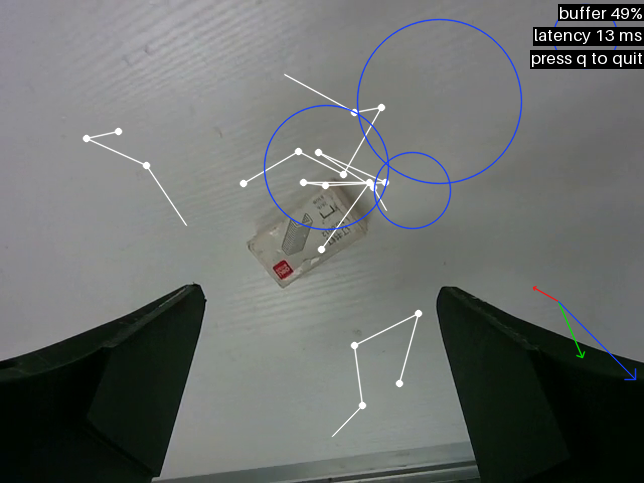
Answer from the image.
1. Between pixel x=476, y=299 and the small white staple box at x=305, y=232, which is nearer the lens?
Pixel x=476, y=299 is nearer.
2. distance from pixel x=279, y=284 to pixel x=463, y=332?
Around 10.4 centimeters.
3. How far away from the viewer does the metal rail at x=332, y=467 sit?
Roughly 26.7 centimeters.
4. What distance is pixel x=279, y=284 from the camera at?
Roughly 20.3 centimeters from the viewpoint.
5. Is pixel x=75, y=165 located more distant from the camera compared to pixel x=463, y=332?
Yes
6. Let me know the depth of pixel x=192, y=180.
It's about 20.7 centimeters away.
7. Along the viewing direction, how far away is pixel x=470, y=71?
Estimated at 16.8 centimeters.
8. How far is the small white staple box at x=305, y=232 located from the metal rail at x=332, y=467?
Roughly 17.6 centimeters.
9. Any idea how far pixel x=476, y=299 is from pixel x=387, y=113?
Estimated: 9.6 centimeters.
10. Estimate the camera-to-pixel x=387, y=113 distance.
That's 18.0 centimeters.
